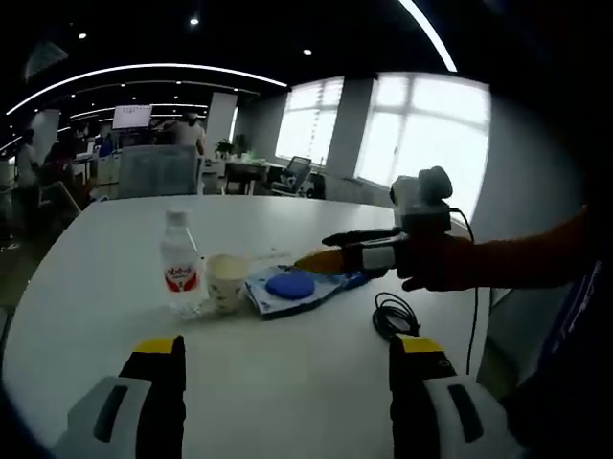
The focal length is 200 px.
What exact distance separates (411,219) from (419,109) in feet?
7.840

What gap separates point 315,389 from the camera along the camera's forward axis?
0.715ft

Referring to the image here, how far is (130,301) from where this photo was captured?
0.267m

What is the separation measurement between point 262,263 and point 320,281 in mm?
138

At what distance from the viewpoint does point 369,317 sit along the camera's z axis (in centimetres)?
35.4

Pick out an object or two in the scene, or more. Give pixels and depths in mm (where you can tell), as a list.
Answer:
- white table (105, 249)
- coiled black cable (393, 315)
- clear water bottle (178, 263)
- blue disc (290, 283): 391 mm
- paper cup (227, 280): 294 mm

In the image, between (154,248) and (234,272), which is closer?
(234,272)

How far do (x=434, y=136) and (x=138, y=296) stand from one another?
247.4 cm

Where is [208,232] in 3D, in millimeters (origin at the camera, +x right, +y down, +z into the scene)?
(-259, -27, 539)

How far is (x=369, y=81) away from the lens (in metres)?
1.986

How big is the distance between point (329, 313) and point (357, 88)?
303.5 centimetres

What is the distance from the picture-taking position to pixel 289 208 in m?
0.833

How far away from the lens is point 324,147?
2949 millimetres

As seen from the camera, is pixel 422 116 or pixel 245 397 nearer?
pixel 245 397

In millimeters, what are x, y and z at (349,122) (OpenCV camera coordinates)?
(703, -1684, 2436)

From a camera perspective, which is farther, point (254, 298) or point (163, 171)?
point (163, 171)

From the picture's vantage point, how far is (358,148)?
2.390 metres

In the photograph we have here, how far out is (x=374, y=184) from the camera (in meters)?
2.294
